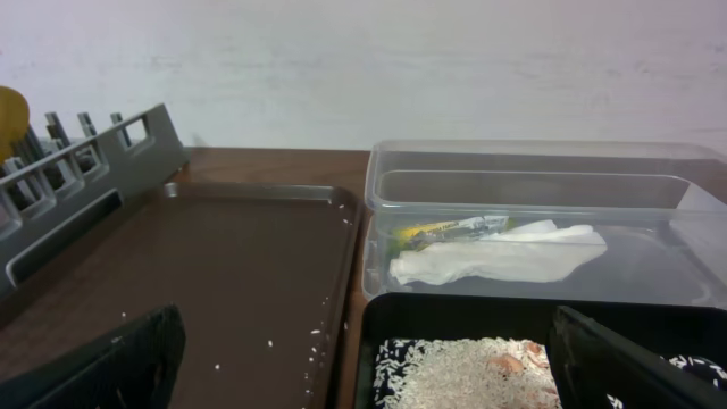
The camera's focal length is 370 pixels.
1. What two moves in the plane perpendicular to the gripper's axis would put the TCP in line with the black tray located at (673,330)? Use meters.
The sideways and vertical offset from the gripper's axis to the black tray located at (673,330) is 0.228 meters to the right and 0.124 meters down.
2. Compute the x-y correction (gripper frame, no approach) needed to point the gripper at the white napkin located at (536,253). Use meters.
The in-plane displacement from the gripper axis to the white napkin located at (536,253) amounts to 0.161 meters to the right and 0.112 meters down.
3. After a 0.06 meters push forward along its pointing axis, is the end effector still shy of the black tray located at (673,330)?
Yep.
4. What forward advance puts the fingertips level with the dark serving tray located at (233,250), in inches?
About 10.3 inches, forward only.
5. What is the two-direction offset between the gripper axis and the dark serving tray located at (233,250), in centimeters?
The gripper should go 13.7 centimeters to the left and 13.7 centimeters down.
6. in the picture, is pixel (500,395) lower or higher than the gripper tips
Pixel (500,395) is lower in the picture.
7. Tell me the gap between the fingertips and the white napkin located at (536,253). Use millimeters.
Approximately 294 millimeters.
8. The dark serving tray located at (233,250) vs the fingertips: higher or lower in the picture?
The dark serving tray located at (233,250) is higher in the picture.
